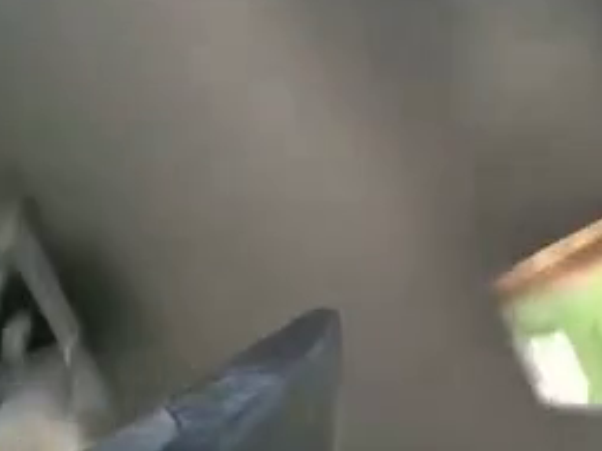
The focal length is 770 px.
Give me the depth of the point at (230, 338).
Around 11.1 in

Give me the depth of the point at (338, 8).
Around 10.4 in

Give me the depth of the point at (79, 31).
Around 11.7 in

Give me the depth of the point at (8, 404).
Around 10.4 in

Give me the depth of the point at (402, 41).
Around 10.1 in

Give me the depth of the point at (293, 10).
Around 10.6 in

